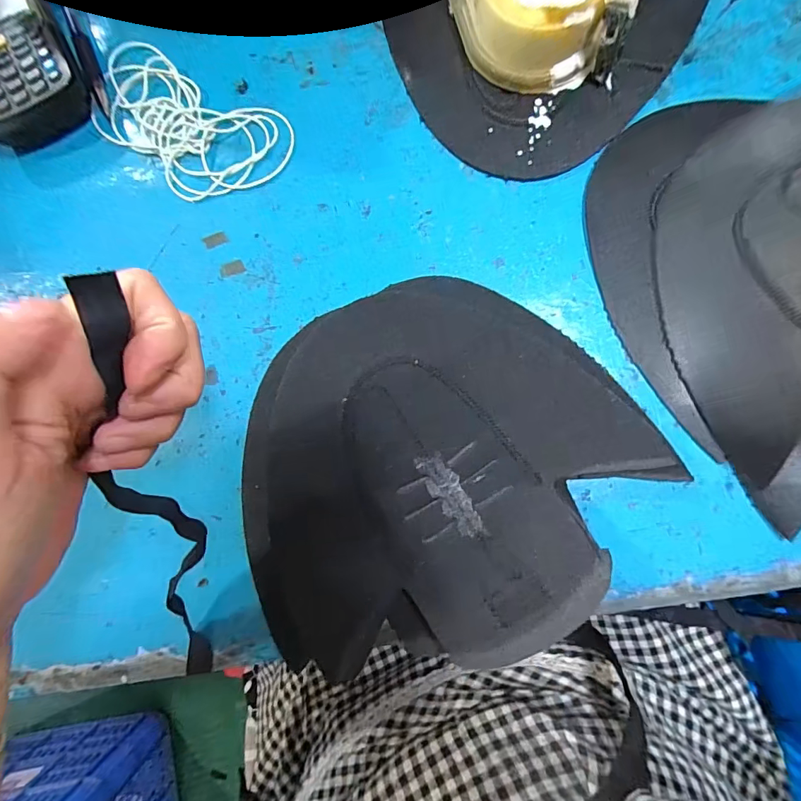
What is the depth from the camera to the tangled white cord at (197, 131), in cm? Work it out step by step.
Edges: (107, 60), (292, 157)
Actual size across the view ≈ 12.5 cm
Size in the image = √((292 − 107)² + (157 − 60)²) = 209 px
Focal length ≈ 440 px
Distance from the camera = focal length × actual size ÷ size in the image = 440 × 12.5 ÷ 209 = 26.3 cm
